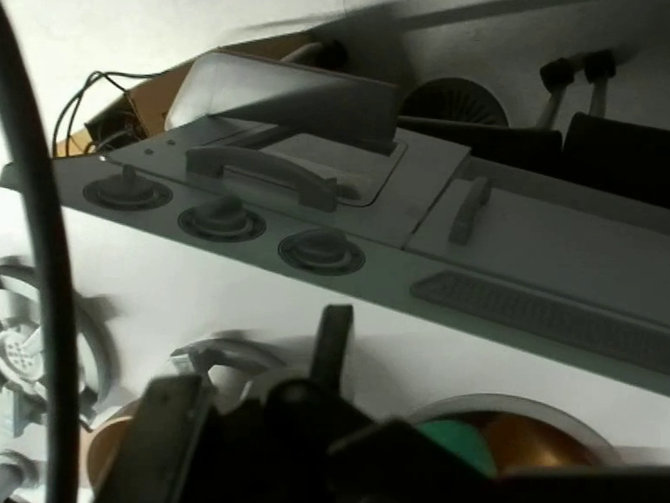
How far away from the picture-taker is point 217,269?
42.1 centimetres

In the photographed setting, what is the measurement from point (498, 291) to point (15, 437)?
15.19 inches

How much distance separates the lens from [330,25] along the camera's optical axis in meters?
1.30

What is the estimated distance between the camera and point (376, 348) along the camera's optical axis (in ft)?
1.29

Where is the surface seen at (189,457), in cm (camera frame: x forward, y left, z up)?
(10.0, 2.2, -3.1)

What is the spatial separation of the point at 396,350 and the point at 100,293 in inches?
8.48

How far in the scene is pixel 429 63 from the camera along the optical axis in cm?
124.7

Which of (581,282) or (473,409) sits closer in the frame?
(473,409)

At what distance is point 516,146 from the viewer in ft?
2.50

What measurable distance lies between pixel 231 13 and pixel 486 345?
1.20 meters

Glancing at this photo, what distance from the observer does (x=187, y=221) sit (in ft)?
1.50

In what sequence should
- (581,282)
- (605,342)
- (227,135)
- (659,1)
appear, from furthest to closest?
(659,1), (227,135), (581,282), (605,342)

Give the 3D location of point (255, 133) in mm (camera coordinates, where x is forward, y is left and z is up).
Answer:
(629, 74, 112)

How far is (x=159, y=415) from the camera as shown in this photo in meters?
0.11

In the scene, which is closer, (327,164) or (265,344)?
(265,344)

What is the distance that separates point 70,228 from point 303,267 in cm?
16.1

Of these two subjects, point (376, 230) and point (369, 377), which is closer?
point (369, 377)

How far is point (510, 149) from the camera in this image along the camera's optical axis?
75.9 centimetres

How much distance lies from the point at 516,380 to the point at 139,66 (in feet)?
4.53

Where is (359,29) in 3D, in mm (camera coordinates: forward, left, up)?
(1280, -51, 439)

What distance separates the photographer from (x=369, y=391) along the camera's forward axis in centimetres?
41.0

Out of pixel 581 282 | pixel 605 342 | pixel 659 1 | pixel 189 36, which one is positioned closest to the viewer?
pixel 605 342

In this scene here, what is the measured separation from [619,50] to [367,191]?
0.77 m
